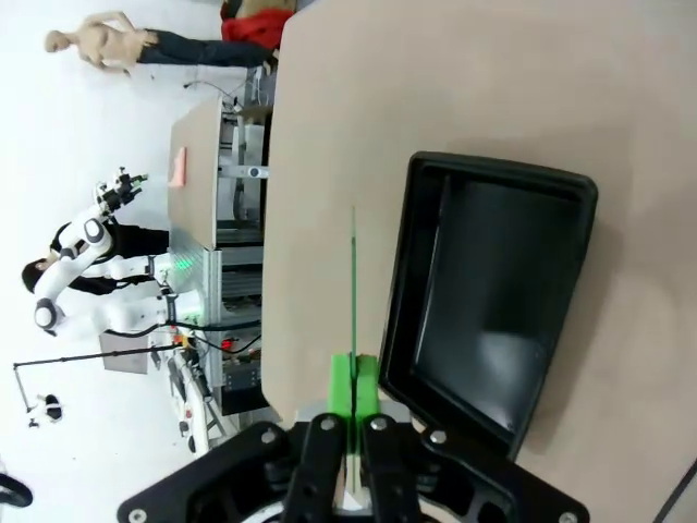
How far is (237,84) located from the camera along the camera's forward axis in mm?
2810

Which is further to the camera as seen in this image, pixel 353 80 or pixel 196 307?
pixel 196 307

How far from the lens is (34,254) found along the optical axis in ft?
7.34

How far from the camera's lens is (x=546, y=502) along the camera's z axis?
7.0 cm

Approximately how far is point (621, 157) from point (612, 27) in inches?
3.17

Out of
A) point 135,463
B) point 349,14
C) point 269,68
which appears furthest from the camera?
point 135,463

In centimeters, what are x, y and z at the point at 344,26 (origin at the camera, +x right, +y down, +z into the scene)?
(-0.4, -27.0, 37.2)

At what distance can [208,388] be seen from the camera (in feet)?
5.23

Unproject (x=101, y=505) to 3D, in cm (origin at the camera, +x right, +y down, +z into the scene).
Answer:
(-224.9, 212.8, 258.7)

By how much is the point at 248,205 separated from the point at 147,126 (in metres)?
1.32

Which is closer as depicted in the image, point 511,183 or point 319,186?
point 511,183

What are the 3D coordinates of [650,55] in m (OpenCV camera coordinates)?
(0.165, -0.118, 0.141)

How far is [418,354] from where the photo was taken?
31.3 centimetres

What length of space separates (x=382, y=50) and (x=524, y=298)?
0.26 meters

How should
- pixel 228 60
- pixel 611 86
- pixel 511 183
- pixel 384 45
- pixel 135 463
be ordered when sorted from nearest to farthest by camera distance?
pixel 611 86, pixel 511 183, pixel 384 45, pixel 228 60, pixel 135 463

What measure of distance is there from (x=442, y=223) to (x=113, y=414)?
320.4cm

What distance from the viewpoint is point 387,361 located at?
309 millimetres

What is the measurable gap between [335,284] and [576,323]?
0.850ft

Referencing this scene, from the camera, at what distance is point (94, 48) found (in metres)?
1.84

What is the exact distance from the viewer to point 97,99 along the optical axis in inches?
88.52

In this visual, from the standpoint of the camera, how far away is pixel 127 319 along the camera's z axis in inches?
53.22

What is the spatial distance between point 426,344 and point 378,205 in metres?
0.13

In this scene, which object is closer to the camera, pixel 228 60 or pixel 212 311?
pixel 212 311
